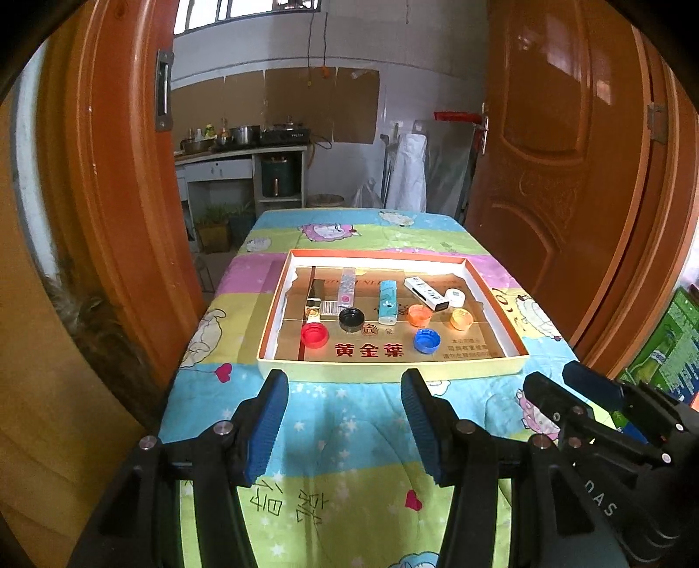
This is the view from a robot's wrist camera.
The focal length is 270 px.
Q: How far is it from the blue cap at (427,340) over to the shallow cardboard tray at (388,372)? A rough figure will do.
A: 81 millimetres.
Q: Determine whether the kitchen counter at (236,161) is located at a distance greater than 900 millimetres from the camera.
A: Yes.
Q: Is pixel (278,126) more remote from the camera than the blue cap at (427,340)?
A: Yes.
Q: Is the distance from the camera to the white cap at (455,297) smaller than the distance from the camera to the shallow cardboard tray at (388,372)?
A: No.
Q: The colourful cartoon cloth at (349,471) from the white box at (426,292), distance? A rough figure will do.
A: 255 millimetres.
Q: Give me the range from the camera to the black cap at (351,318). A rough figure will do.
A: 318 millimetres.
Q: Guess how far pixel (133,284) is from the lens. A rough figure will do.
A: 197 millimetres.
